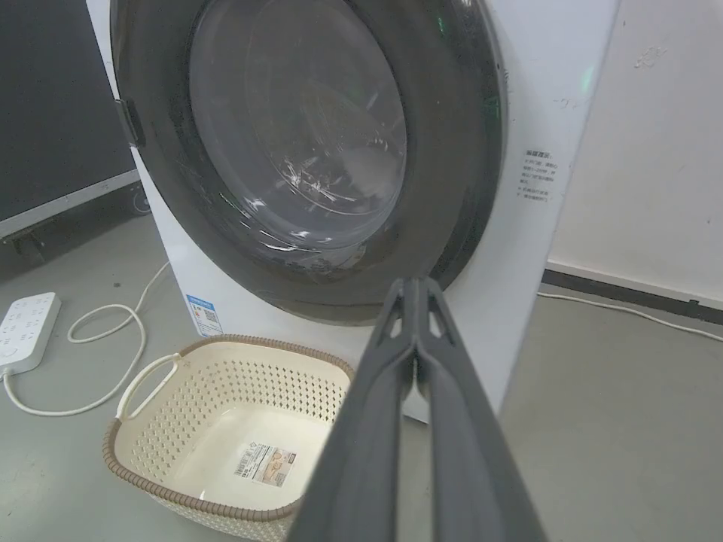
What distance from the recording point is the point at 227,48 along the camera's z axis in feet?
1.457

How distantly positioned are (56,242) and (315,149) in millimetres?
1181

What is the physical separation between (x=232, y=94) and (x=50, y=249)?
1.081 meters

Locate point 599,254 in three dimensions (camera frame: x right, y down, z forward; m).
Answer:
(0.578, -0.040, 0.835)

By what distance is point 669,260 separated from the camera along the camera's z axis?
762mm

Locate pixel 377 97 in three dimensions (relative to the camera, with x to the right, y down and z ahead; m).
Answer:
(0.017, -0.188, 0.398)

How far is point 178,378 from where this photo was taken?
1.986ft

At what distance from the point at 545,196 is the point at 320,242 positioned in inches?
11.85

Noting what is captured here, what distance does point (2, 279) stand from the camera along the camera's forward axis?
42.67 inches

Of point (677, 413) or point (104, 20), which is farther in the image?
point (677, 413)

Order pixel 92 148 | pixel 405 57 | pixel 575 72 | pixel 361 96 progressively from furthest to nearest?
1. pixel 92 148
2. pixel 361 96
3. pixel 405 57
4. pixel 575 72

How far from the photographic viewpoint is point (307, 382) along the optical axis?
2.047 feet

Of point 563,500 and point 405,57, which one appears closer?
point 405,57

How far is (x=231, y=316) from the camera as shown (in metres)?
0.707

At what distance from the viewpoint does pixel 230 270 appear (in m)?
0.571

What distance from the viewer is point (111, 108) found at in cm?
113.2

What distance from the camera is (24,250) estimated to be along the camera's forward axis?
3.545 ft

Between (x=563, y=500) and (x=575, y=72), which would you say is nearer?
(x=575, y=72)

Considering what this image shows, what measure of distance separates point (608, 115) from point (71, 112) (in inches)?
52.32

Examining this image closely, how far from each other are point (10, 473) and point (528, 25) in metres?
0.930

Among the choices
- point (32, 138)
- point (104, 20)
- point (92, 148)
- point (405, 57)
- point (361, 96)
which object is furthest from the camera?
point (92, 148)

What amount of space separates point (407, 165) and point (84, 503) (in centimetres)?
67.4

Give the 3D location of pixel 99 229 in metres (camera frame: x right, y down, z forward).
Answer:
(-0.870, -0.137, 1.311)
